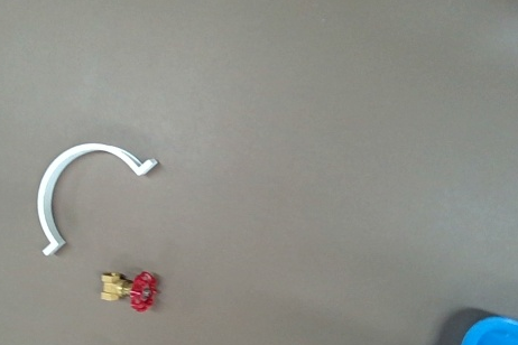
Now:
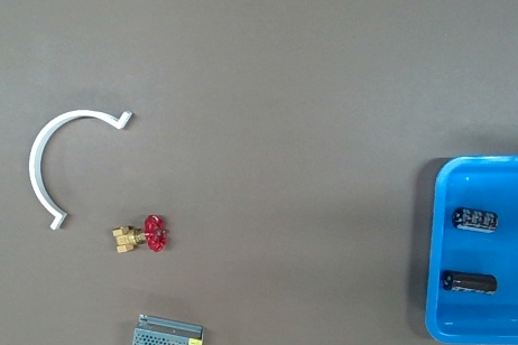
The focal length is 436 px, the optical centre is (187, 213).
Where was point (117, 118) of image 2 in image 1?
[140, 162]
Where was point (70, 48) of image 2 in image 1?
[115, 79]
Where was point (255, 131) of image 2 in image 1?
[279, 218]
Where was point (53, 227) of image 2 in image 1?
[45, 253]
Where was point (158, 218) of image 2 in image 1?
[151, 277]
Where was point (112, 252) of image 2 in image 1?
[96, 296]
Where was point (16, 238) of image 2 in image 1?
[9, 250]
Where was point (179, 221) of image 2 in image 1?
[174, 286]
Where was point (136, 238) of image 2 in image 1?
[123, 290]
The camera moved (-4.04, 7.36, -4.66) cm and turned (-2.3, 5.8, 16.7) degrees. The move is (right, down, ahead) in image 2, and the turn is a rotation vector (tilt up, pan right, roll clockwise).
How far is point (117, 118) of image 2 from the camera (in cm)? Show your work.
In image 1: (140, 162)
Lens distortion: small
Corrected for the turn = (140, 162) rotated by (2.3, -5.8, -16.7) degrees = (79, 166)
Shift in y = 166 - 118 = 48 px
Pixels from centre = 166 - 213 = -47 px
Depth = (focal length · move down - pixels from centre · move ahead) / shift = (436 · 7.36 - (-47) · (-4.66)) / 48 = (3208.96 - 219.02) / 48 = 2989.94 / 48 = 62.3 cm
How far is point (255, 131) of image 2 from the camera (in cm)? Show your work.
In image 1: (279, 218)
Lens distortion: small
Corrected for the turn = (279, 218) rotated by (2.3, -5.8, -16.7) degrees = (230, 181)
Shift in y = 181 - 131 = 50 px
Pixels from centre = 181 - 213 = -32 px
Depth = (focal length · move down - pixels from centre · move ahead) / shift = (436 · 7.36 - (-32) · (-4.66)) / 50 = (3208.96 - 149.12) / 50 = 3059.84 / 50 = 61.2 cm
